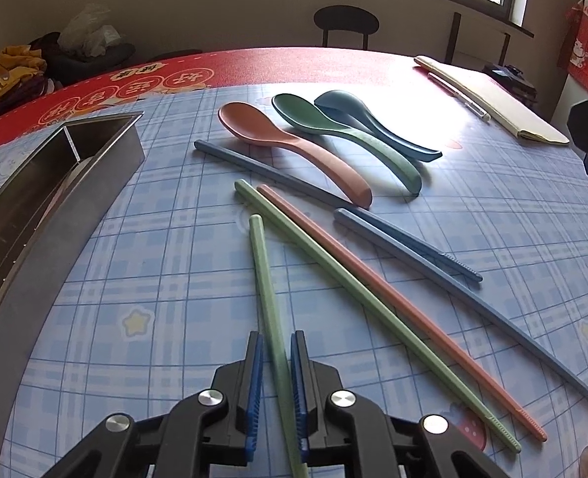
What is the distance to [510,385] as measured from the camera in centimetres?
11.2

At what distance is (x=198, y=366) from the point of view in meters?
0.120

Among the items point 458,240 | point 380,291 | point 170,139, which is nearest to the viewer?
point 380,291

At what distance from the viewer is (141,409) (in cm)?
10.4

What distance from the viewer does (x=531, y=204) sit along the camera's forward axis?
21.1cm

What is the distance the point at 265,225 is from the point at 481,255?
138mm

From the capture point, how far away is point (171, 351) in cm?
12.3

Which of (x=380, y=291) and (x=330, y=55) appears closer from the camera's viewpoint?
(x=380, y=291)

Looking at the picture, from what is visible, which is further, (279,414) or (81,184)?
(81,184)

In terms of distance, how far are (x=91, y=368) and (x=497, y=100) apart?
0.573 metres

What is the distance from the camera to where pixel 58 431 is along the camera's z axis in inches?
3.44

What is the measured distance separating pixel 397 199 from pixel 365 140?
0.049 m

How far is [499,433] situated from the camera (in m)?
0.094

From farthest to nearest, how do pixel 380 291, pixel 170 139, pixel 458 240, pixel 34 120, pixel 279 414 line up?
pixel 34 120, pixel 170 139, pixel 458 240, pixel 380 291, pixel 279 414

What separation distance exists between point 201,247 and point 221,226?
0.018m

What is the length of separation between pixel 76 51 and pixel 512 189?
120.3cm

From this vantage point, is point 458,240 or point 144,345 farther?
point 458,240

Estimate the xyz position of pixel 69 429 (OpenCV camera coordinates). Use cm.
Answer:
(-10.3, 8.6, 9.0)

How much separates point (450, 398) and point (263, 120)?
230 millimetres

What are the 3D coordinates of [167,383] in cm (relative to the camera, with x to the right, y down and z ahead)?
(-5.4, 6.2, 11.3)

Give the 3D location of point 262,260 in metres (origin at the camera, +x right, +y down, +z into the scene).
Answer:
(-0.016, 0.011, 0.154)

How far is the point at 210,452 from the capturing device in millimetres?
59

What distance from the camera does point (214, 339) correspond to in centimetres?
12.9
